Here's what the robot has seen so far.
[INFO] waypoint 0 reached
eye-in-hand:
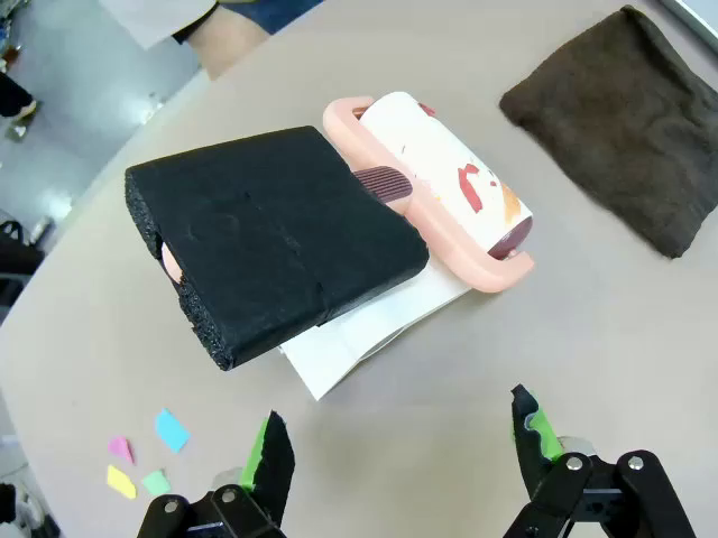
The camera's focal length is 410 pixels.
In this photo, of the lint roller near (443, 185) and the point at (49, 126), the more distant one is the point at (49, 126).
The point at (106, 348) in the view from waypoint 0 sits 27.5 cm from the camera.
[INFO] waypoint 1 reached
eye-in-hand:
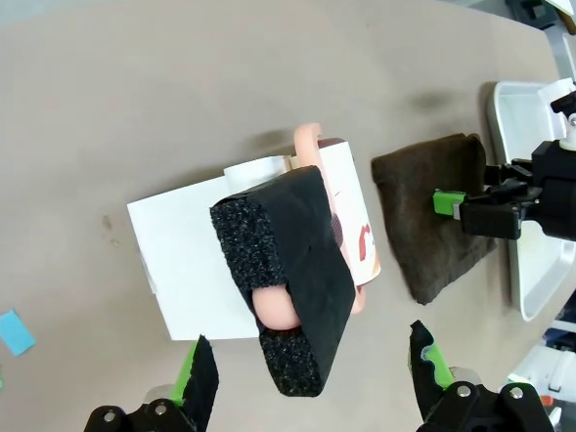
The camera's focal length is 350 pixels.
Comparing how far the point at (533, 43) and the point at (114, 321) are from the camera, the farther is the point at (533, 43).
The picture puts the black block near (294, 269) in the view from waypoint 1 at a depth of 12.2 cm.
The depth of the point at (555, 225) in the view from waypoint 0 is 23.2 cm.
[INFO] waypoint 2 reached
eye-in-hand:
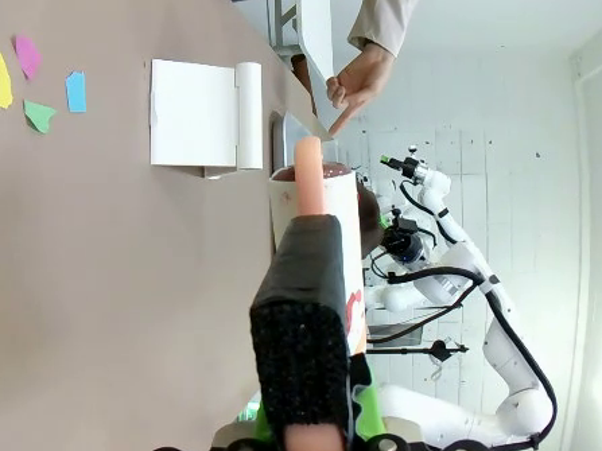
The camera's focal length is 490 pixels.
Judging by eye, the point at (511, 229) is 404.4 cm from the camera.
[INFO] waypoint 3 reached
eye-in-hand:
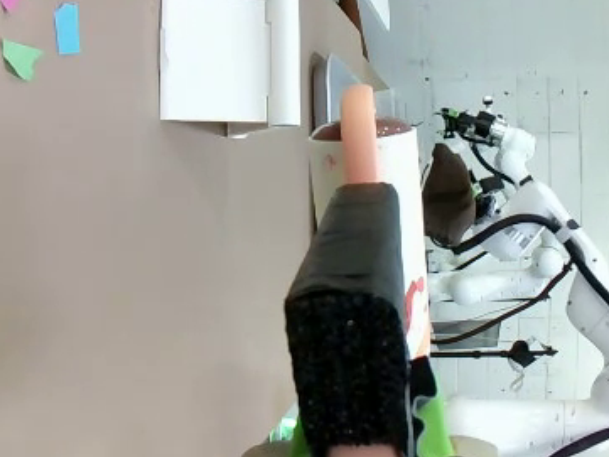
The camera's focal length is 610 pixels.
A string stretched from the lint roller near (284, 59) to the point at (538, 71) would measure 402.6 cm.
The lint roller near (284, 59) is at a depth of 46.7 cm.
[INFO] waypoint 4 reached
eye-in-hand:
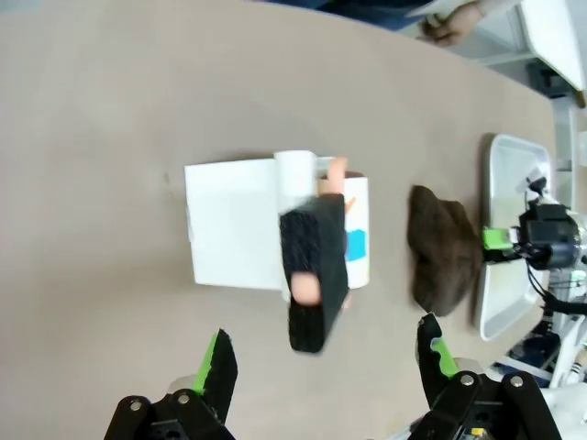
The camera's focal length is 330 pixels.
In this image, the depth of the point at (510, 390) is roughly 7.7 cm.
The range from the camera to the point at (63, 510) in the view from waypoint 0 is 26.0 cm.
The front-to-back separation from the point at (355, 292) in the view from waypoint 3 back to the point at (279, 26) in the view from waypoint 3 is 37.6 cm.
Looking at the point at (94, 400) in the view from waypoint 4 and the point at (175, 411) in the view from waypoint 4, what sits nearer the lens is the point at (175, 411) in the view from waypoint 4.
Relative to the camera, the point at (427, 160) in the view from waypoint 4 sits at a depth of 40.6 cm.
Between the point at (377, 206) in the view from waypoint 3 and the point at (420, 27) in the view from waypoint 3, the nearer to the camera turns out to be the point at (377, 206) in the view from waypoint 3.
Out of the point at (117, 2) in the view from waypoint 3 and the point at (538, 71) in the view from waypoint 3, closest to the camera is the point at (117, 2) in the view from waypoint 3.
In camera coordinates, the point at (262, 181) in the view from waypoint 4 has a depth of 24.1 cm.
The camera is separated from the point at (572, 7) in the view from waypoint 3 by 388.4 cm.
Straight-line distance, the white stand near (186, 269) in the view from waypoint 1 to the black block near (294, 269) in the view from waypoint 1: 11.6 cm.
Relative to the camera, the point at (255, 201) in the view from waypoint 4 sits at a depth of 24.6 cm.
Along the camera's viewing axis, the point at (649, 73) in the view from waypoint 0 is 21.9 cm out.
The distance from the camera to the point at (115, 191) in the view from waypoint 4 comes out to 24.2 cm.
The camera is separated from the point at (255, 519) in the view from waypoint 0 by 7.5 cm.
